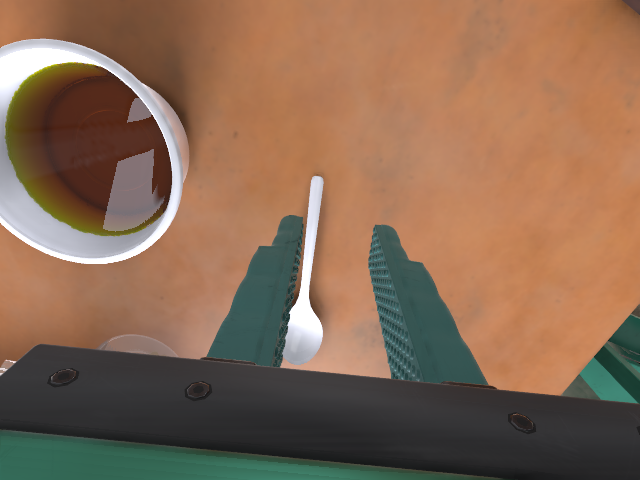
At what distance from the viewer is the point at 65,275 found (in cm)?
29.9

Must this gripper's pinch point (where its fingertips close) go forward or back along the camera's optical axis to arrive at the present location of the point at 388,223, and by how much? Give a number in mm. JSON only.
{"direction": "forward", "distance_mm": 69}

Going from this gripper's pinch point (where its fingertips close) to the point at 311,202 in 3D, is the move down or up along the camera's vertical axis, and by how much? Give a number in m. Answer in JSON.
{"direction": "up", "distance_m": 0.027}

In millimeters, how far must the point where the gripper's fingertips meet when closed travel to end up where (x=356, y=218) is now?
72

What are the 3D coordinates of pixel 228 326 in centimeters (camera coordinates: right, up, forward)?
(-2.5, -2.4, 10.6)

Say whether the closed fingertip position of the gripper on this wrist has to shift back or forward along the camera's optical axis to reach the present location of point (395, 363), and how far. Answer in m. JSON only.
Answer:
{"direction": "back", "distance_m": 0.084}

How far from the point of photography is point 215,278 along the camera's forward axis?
0.297 m

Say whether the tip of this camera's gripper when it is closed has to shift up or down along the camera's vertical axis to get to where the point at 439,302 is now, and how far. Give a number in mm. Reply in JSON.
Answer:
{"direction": "down", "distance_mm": 20}

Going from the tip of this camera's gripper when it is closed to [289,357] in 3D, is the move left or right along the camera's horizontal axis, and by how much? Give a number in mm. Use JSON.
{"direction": "left", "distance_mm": 33}

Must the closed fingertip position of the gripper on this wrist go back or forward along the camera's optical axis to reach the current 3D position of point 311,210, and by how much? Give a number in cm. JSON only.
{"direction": "forward", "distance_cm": 6.1}

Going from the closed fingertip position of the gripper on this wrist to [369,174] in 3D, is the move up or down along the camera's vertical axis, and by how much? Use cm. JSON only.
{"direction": "up", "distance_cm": 4.5}

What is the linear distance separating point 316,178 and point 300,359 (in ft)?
0.482

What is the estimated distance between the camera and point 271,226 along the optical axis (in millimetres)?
280

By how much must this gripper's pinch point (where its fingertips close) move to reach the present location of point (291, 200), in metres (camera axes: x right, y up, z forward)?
(-0.029, 0.028, 0.065)

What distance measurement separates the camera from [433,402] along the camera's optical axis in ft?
0.238

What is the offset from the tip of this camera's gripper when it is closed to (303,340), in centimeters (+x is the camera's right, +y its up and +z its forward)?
(-2.2, -8.0, 10.5)

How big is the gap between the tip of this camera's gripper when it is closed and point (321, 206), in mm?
70

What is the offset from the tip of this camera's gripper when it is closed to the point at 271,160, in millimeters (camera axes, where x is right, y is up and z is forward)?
(-42, 54, 55)
